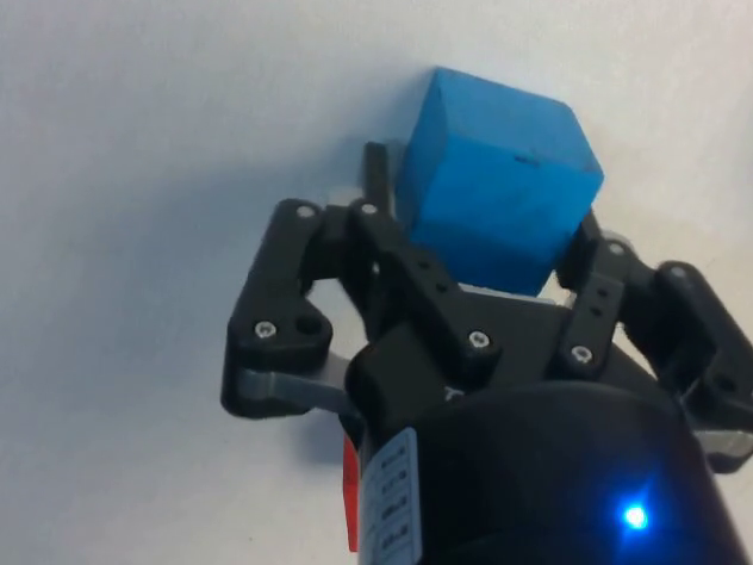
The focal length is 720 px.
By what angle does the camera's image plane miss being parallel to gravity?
51°.
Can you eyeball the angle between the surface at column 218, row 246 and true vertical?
90°.
